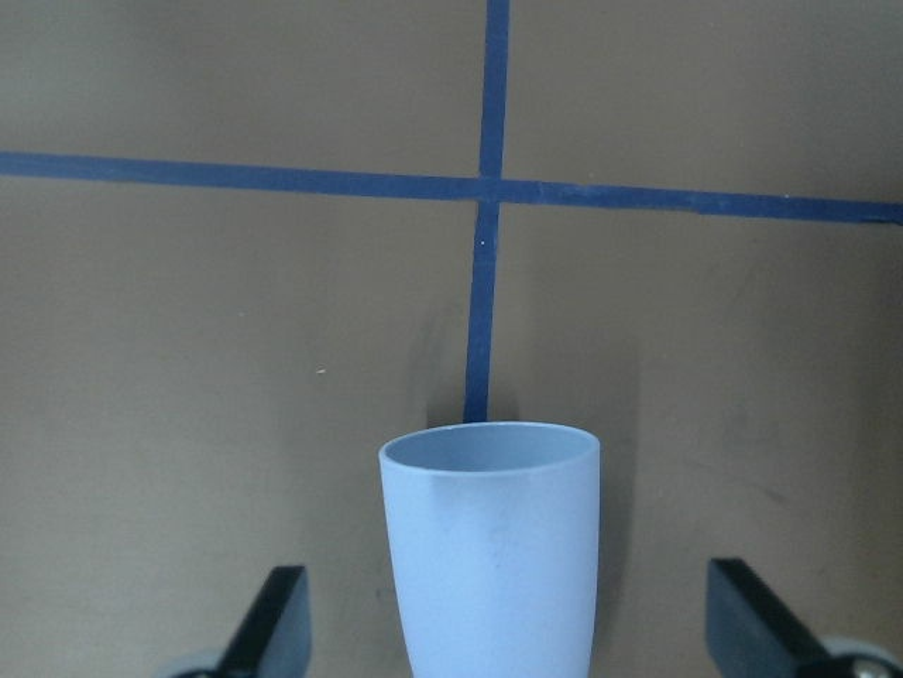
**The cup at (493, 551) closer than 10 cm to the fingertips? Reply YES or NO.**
YES.

